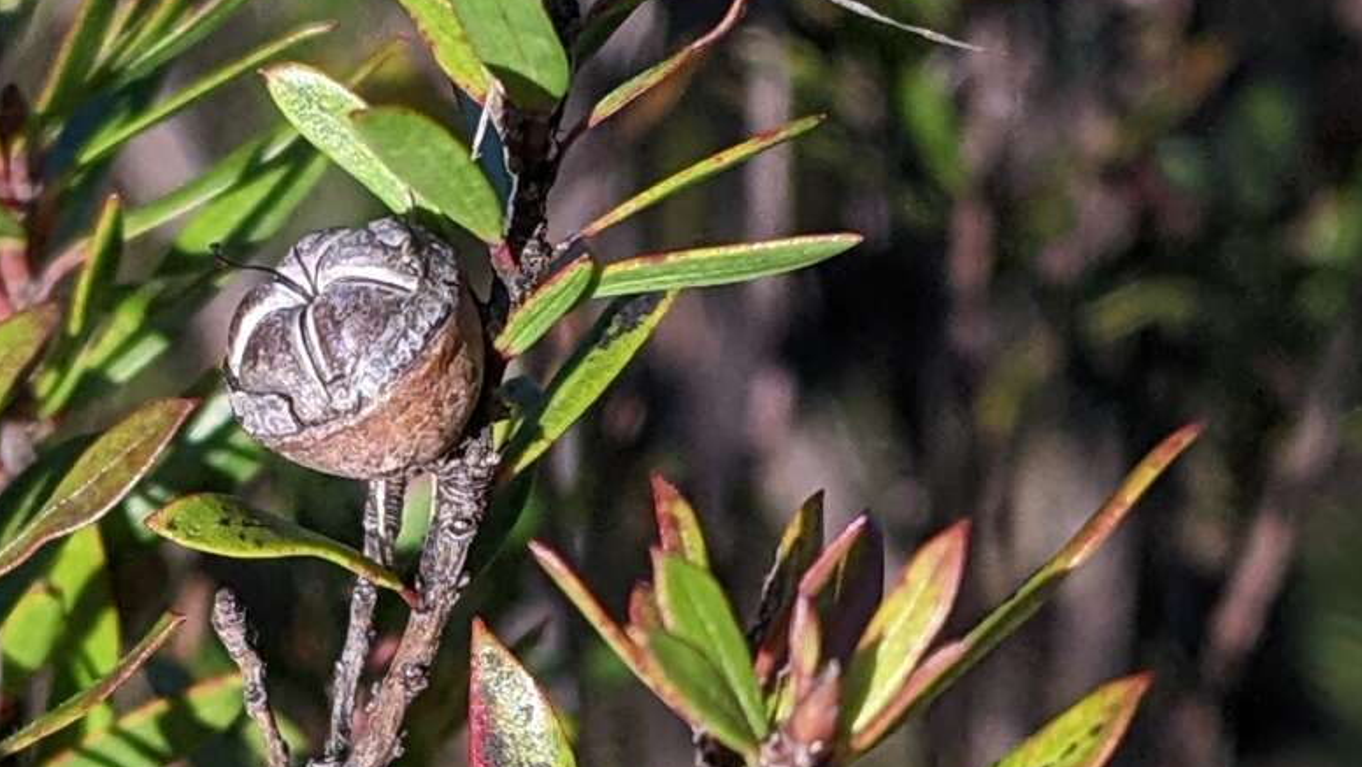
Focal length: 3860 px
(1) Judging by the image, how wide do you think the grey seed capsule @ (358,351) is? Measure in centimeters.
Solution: roughly 1.3 cm
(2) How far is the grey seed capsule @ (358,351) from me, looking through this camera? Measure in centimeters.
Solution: I'd say 19.3 cm.
